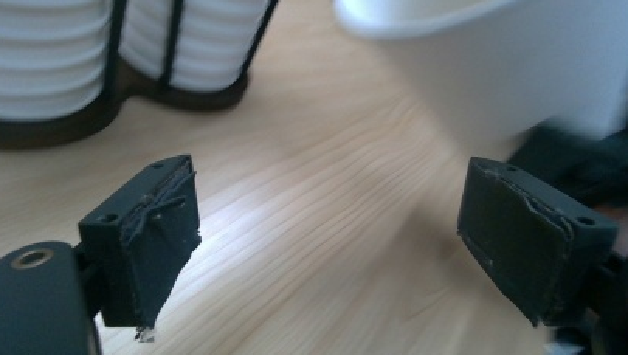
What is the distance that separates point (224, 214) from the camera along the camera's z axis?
0.644 ft

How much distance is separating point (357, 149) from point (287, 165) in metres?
0.085

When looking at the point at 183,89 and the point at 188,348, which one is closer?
the point at 188,348

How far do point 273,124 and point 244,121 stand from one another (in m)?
0.026

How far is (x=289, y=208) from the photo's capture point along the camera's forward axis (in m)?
0.223

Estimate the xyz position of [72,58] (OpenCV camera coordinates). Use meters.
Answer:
(-0.113, -0.056, 0.155)

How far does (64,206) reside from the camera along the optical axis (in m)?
0.156

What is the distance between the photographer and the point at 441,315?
229 millimetres

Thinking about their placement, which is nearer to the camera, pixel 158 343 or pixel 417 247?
pixel 158 343

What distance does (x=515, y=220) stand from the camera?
79 millimetres

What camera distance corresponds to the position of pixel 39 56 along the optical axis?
0.143 m

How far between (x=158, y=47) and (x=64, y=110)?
0.066m

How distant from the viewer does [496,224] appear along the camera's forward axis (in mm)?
85

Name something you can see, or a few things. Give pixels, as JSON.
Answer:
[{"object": "held cup", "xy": [483, 64]}]

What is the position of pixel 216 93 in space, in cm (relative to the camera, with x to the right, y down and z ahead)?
(-7.1, -6.1, 24.2)

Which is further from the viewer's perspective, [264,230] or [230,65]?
[230,65]

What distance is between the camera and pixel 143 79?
0.216 m

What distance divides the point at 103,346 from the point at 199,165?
0.361ft
